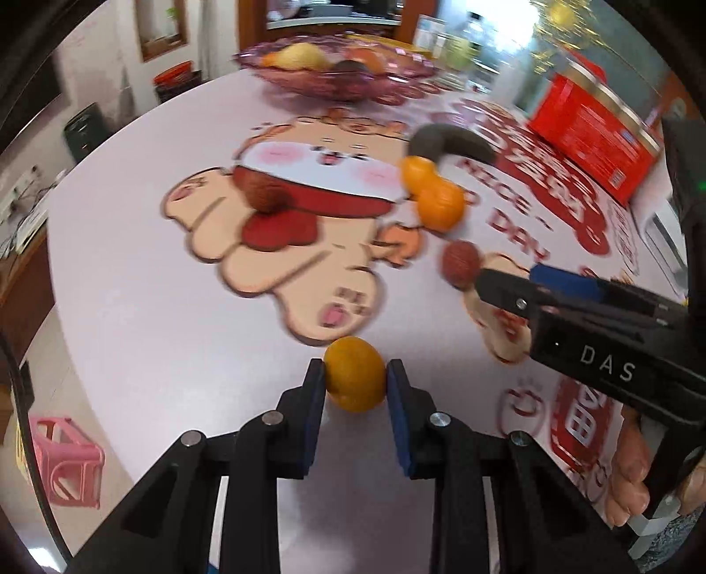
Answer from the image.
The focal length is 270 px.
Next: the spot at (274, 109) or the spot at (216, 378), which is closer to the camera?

the spot at (216, 378)

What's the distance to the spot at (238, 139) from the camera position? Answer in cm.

23.0 centimetres

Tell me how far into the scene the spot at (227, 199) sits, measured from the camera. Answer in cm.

19.1 centimetres

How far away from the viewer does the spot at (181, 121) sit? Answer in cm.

25.0 centimetres

